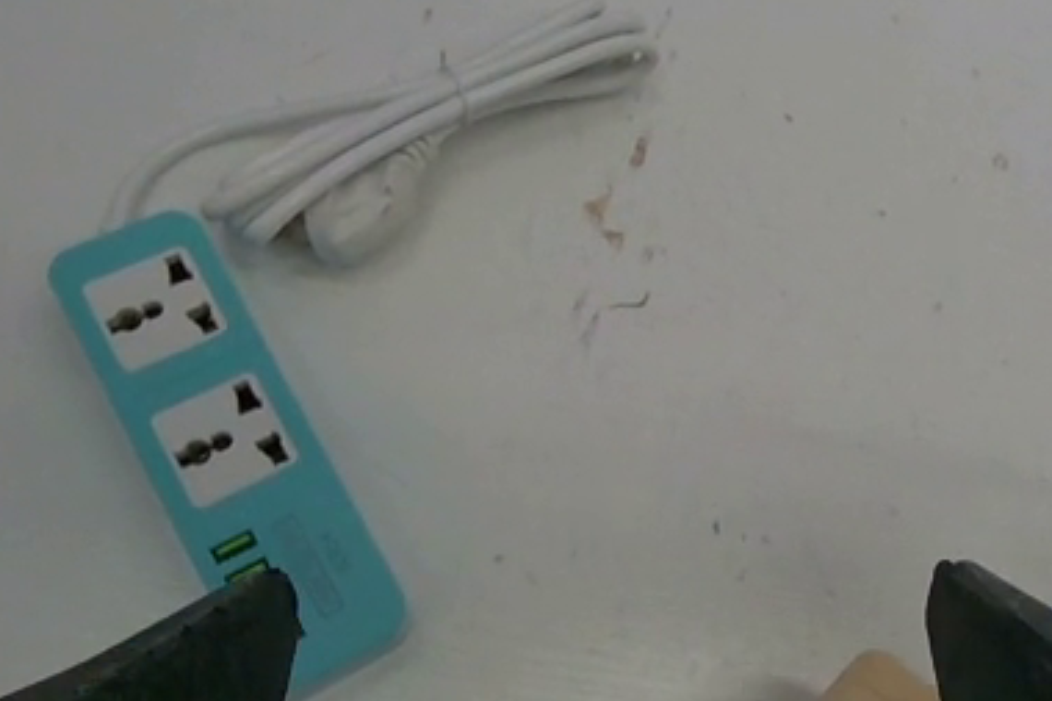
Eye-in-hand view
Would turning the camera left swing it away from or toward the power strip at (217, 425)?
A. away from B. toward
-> B
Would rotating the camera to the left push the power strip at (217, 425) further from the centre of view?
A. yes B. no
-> B
